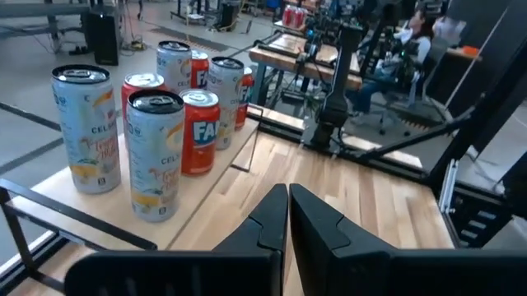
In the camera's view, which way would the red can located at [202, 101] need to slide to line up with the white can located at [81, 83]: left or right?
Left.
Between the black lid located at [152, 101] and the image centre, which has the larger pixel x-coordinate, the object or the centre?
The centre.
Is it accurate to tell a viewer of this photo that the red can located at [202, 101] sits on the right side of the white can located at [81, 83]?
Yes.
